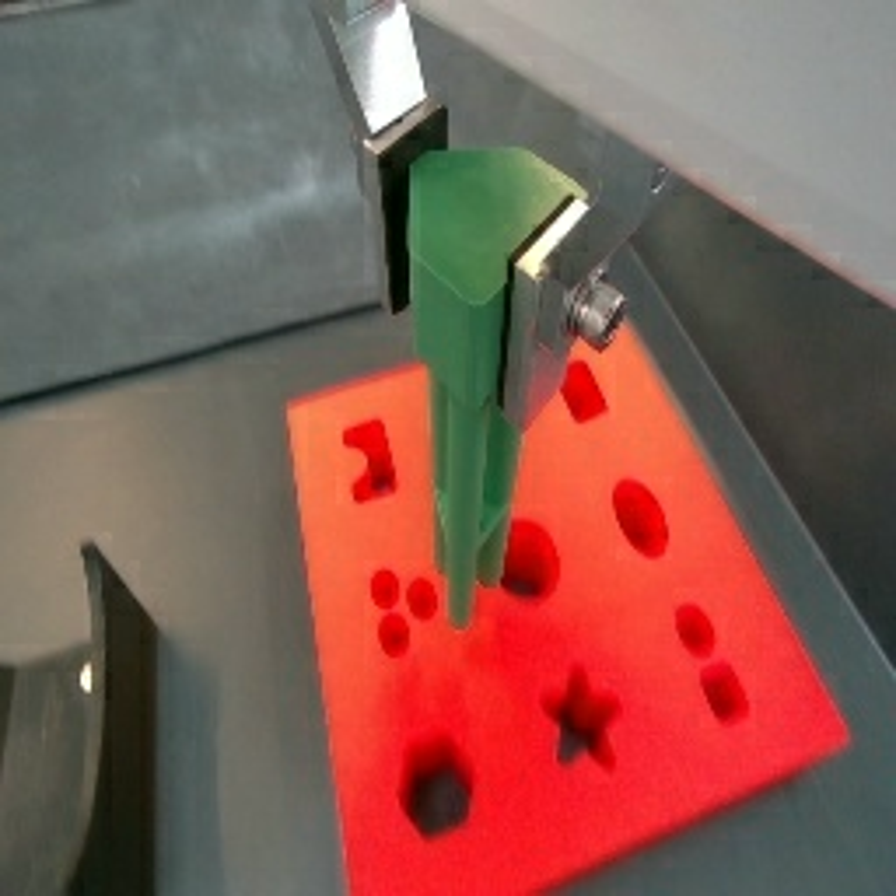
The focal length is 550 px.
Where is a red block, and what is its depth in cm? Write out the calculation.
Position in the image: (631, 673)
Endpoints: (319, 654), (768, 581)
Size in the image = sqrt((768 - 319)**2 + (654 - 581)**2) = 455 px
Real size ~ 23.0 cm
Depth = focal length * real size / size in the image = 550 * 23.0 / 455 = 27.8 cm
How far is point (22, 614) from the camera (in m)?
0.332
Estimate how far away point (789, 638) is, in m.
0.265
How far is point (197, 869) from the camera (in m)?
0.267
